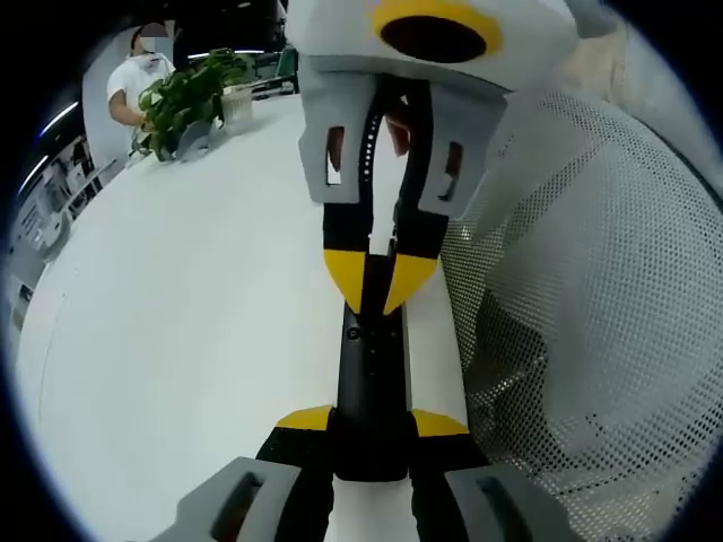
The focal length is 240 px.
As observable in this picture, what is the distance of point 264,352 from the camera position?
0.469ft

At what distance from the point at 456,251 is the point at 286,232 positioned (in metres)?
0.17

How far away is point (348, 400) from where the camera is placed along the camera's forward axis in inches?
5.09

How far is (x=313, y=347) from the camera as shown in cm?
14.9

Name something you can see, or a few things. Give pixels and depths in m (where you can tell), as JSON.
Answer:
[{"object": "white mesh cloth", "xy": [586, 340]}, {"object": "potted plant", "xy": [186, 102]}, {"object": "remote control", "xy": [372, 373], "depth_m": 0.139}]

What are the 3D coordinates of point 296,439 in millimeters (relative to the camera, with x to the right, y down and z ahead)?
(-28, 55, 72)

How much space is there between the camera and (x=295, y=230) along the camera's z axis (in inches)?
8.47

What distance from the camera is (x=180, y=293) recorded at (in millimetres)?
162

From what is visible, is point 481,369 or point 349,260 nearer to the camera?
point 349,260

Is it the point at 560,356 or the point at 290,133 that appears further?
the point at 290,133

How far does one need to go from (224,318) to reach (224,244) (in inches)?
3.48

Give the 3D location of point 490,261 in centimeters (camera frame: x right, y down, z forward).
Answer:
(10.4, -2.5, 19.3)

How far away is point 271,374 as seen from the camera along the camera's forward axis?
13.5cm

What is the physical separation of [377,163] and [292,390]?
0.32 metres

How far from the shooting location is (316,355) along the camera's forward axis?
14.6 centimetres

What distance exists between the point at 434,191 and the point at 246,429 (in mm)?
167

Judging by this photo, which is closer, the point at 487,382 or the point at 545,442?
the point at 545,442

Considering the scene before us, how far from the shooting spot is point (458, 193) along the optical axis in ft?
0.33
